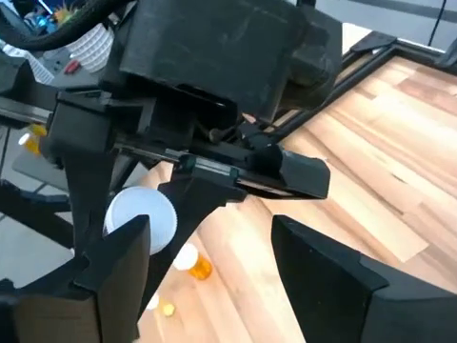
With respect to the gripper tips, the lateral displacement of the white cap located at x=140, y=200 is 27 mm to the left.
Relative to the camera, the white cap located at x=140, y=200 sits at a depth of 119 mm.
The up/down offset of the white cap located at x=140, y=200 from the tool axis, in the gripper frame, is 4 mm up.
